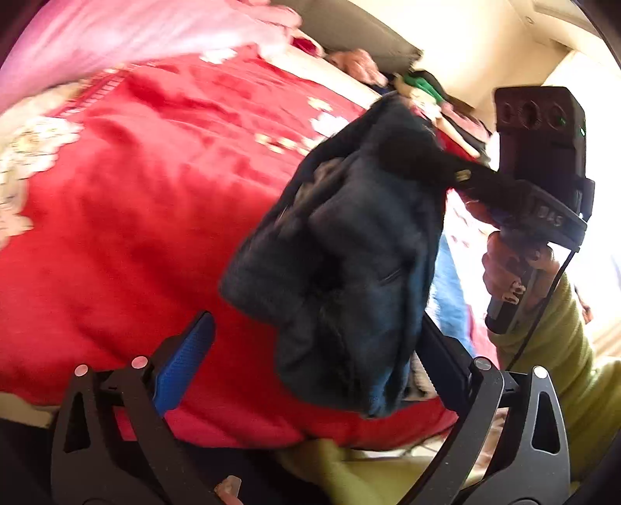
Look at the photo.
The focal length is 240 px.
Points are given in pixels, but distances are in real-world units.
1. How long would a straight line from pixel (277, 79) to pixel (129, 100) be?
31.8 centimeters.
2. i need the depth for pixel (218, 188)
17.8 centimeters.
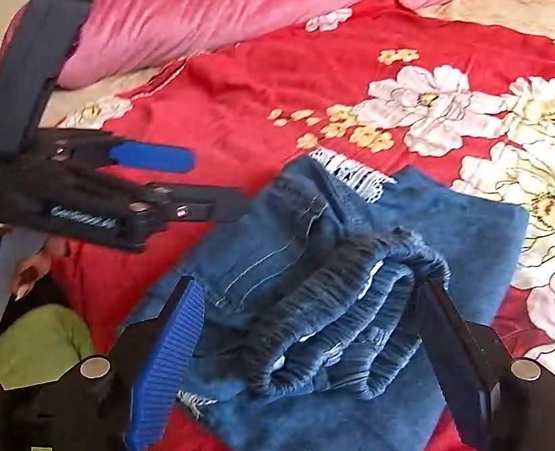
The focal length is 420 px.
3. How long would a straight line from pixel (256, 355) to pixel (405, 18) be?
65.3 centimeters.
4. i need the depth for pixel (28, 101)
15.8 centimeters.
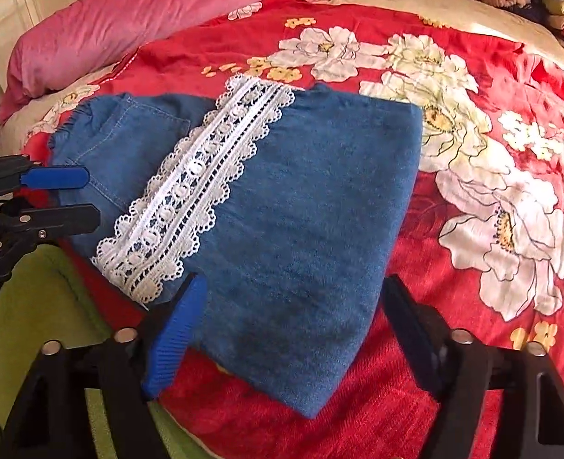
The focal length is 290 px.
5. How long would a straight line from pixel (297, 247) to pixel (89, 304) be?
19.5 centimeters.
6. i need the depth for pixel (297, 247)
16.4 centimeters.
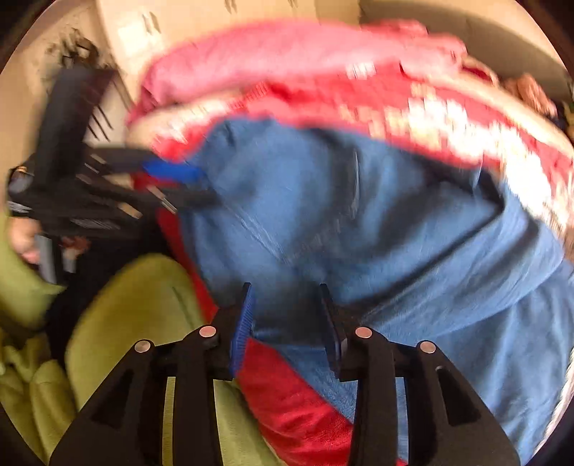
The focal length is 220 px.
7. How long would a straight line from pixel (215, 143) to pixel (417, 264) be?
19.5 centimeters.
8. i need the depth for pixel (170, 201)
13.8 centimeters.
